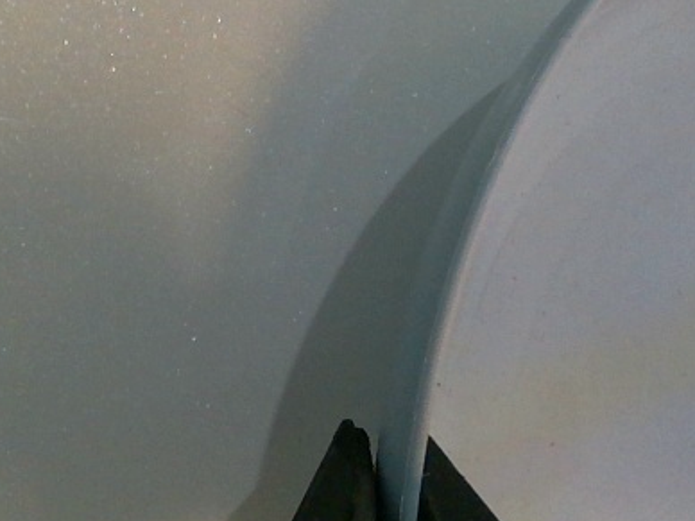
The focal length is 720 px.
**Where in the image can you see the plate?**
(676, 299)

